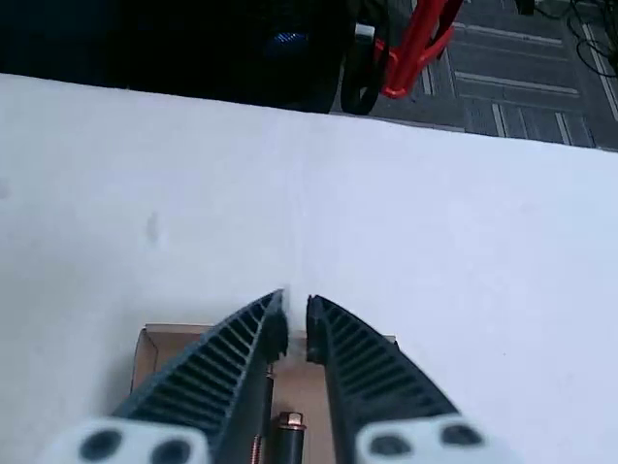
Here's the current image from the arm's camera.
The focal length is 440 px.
| distance from the surface at (x=518, y=103) to the surface at (x=303, y=207) | 1454 millimeters. |
| distance from the surface at (x=397, y=434) to the surface at (x=353, y=356) | 29 millimeters. |
| distance from the surface at (x=213, y=239) to the surface at (x=157, y=117) | 114 millimeters. |
| farther item, the surface at (x=397, y=434) vs the surface at (x=213, y=239) | The surface at (x=213, y=239). |
| nearest to cam (the surface at (x=518, y=103)|the surface at (x=157, y=117)) | The surface at (x=157, y=117). |
